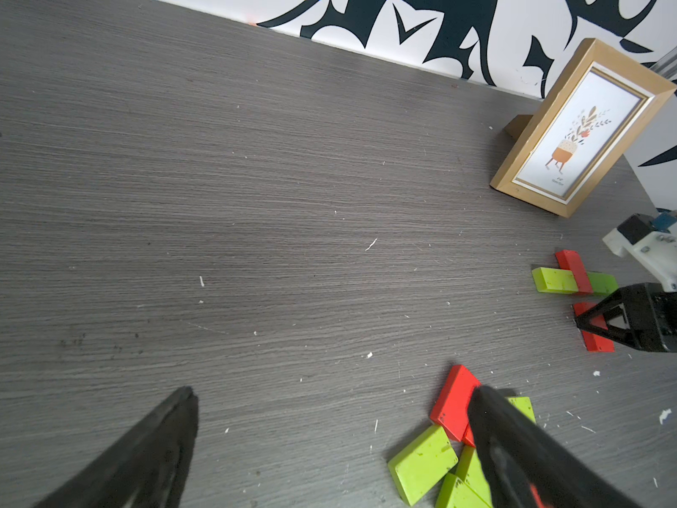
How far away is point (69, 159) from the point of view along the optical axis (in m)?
0.264

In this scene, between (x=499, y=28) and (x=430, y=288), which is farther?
(x=499, y=28)

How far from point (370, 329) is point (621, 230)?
33.3 centimetres

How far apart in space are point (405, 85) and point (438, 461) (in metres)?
0.505

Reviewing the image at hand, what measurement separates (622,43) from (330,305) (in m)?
0.795

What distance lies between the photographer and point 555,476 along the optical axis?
2.55 inches

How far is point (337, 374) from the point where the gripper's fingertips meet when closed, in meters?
0.186

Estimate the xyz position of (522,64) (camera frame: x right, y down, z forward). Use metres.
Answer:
(0.383, -0.369, 0.590)

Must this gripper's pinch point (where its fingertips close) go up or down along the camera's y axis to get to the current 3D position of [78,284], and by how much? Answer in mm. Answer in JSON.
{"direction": "up", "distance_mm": 23}

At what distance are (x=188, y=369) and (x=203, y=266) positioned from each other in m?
0.086

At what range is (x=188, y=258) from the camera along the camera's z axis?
0.267m

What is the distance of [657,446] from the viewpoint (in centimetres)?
36.9

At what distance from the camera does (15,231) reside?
0.229m

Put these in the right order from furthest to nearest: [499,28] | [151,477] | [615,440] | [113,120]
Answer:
1. [499,28]
2. [615,440]
3. [113,120]
4. [151,477]

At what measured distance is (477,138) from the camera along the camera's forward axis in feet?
1.627

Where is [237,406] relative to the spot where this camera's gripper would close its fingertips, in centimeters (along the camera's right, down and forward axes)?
(-8.1, 7.1, 14.1)

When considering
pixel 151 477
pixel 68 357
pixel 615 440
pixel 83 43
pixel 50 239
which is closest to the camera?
pixel 151 477

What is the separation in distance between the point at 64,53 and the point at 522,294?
2.047ft

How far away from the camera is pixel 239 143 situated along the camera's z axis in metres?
0.336

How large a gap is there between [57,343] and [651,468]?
0.625 metres

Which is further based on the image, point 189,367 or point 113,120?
point 113,120

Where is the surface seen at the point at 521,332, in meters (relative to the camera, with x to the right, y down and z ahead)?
(0.227, 0.091, 0.364)

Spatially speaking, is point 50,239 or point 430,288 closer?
point 50,239

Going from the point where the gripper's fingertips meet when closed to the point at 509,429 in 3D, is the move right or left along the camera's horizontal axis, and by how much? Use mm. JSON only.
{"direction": "right", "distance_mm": 49}

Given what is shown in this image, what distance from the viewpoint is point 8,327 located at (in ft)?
0.676

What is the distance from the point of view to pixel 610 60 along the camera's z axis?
0.357 metres

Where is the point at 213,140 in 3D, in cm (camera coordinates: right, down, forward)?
(-14.8, -12.6, 32.5)
